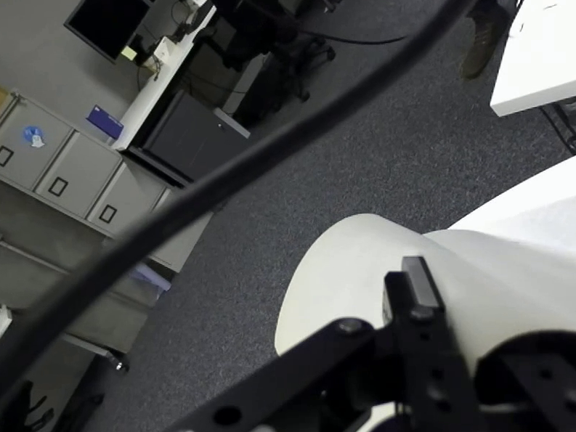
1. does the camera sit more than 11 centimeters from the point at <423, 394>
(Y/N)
N.
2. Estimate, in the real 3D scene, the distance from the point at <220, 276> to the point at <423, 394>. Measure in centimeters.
275.5 centimeters.
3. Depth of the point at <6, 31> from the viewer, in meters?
3.123 meters.
